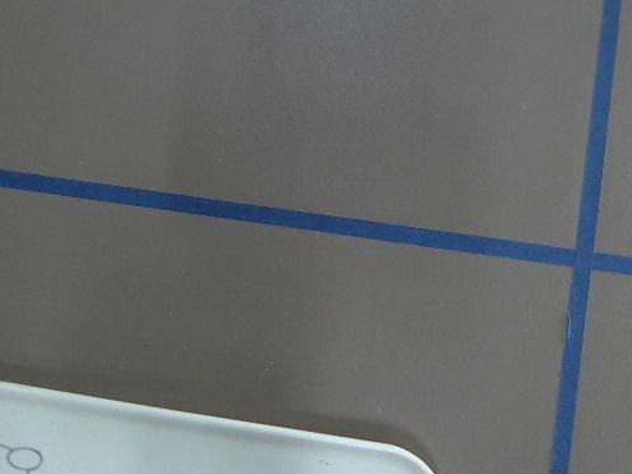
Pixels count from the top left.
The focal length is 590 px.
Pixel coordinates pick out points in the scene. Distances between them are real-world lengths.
Q1. How far apart, point to point, are the spot at pixel (381, 342) and the spot at pixel (13, 349)?
A1. Somewhere around 20.8 centimetres.

Q2. please estimate depth for the spot at pixel (523, 256)
A2. Its depth is about 34.0 centimetres.

Q3. Where along the depth axis is the spot at pixel (101, 94), counting from the camera?
A3. Depth: 33.5 centimetres.

Q4. Estimate the true distance between the spot at pixel (101, 94) and the spot at pixel (363, 463).
A4. Somewhere around 25.6 centimetres.

Q5. depth from camera for the spot at pixel (368, 338)
A5. Somewhere near 33.7 centimetres.

Q6. Determine the distance from the spot at pixel (310, 81) to the spot at pixel (368, 338).
A6. Close to 15.1 centimetres.

Q7. Please report the distance between the lens and the spot at pixel (363, 463).
A7. It's 33.2 centimetres away.

Q8. distance from camera to the spot at pixel (13, 349)?
A8. It's roughly 33.1 centimetres from the lens.

